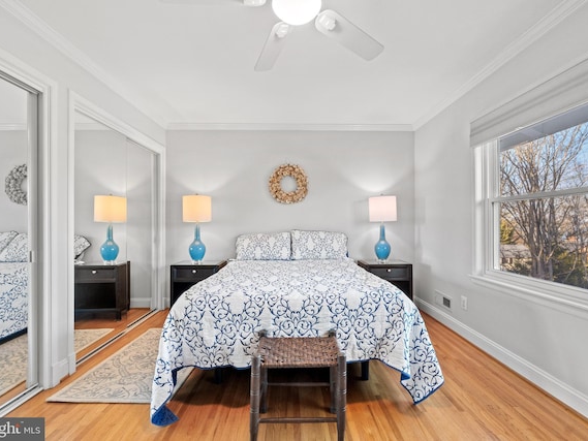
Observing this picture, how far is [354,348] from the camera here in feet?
6.43

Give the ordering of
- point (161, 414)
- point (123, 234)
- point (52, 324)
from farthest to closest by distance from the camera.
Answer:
point (123, 234)
point (52, 324)
point (161, 414)

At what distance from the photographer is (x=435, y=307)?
357 centimetres

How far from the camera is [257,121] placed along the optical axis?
158 inches

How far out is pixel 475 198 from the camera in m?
2.77

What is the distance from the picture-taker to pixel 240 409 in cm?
190

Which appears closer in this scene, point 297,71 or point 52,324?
point 52,324

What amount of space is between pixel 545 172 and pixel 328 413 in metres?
2.21

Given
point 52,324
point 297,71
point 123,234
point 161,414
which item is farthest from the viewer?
point 123,234

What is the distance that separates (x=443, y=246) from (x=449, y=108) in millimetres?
1472

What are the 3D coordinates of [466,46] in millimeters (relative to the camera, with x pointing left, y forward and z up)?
(-1291, 2291, 1299)

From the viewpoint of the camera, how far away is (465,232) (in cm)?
293

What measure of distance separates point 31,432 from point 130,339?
132cm

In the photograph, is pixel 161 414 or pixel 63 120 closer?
pixel 161 414

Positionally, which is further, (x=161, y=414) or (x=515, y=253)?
(x=515, y=253)

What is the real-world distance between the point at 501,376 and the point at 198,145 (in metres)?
3.99

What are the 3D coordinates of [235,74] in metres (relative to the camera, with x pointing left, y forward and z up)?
(0.52, 2.78, 1.29)

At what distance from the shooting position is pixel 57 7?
1949mm

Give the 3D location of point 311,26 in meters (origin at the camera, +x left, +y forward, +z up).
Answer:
(-0.12, 2.07, 1.29)

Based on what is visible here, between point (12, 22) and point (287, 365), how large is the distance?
8.45 feet

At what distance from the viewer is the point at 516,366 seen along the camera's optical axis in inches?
88.5

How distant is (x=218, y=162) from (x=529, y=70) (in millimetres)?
3347

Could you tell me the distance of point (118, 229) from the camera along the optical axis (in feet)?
10.4
